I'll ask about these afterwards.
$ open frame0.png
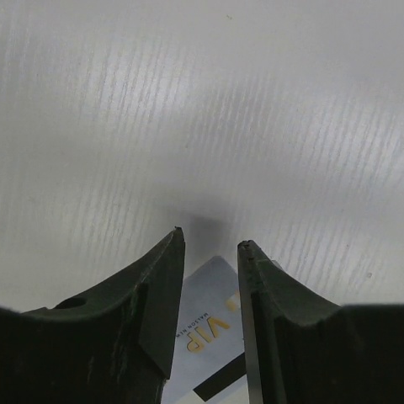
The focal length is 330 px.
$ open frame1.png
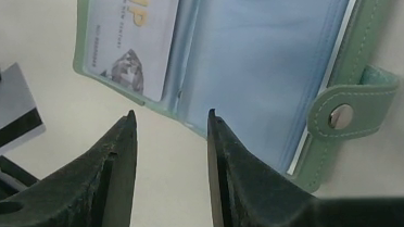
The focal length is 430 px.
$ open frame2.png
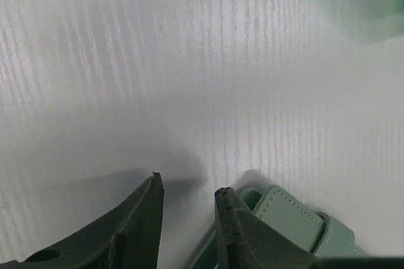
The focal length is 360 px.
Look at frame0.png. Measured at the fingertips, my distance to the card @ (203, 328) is 5.8 cm.
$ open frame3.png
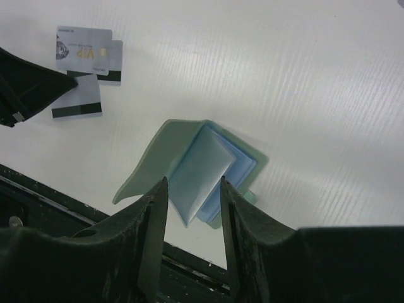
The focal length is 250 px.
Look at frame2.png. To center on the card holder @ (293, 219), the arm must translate right.
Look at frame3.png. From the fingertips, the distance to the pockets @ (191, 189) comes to 11.1 cm.
